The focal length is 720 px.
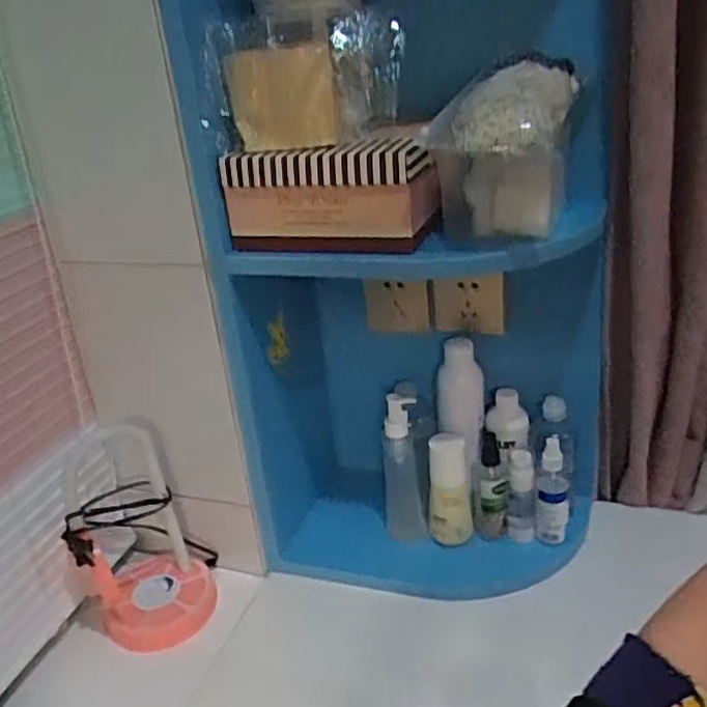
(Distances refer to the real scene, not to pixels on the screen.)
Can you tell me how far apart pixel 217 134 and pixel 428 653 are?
0.576 meters

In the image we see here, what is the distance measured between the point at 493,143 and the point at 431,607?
518 mm

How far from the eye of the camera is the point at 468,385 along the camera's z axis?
85.8 cm

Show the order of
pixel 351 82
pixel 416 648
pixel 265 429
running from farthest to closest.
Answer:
pixel 265 429 > pixel 416 648 > pixel 351 82

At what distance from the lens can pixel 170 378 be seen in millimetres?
819

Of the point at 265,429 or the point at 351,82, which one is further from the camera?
the point at 265,429

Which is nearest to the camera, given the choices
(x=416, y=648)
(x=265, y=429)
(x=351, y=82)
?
(x=351, y=82)

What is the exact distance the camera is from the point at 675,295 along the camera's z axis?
2.499 ft

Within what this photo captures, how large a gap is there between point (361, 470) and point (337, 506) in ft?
0.178

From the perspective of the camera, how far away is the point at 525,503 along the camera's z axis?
85.6 cm

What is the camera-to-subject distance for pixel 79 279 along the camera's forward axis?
79.4 centimetres

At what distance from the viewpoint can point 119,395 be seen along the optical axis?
2.685ft

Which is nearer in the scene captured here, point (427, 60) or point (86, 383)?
point (427, 60)

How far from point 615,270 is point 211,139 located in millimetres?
429

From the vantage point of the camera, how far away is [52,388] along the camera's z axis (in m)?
0.798

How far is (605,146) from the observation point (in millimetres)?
670

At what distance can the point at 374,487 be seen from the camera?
3.004 feet

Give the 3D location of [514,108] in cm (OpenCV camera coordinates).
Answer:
(13.0, -19.7, 58.2)

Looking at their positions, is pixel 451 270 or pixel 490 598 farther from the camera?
pixel 490 598

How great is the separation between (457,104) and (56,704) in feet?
2.369

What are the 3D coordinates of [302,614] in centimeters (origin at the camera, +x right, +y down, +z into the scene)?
(-6.0, 30.3, 84.0)

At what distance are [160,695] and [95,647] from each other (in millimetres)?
89

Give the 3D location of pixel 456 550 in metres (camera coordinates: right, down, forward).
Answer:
(0.125, 0.240, 0.878)
